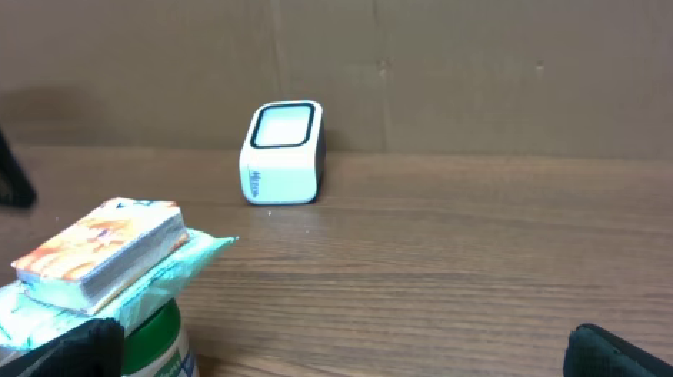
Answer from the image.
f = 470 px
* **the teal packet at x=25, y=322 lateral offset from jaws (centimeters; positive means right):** -16.3
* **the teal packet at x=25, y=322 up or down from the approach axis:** down
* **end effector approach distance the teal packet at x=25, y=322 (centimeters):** 10.8
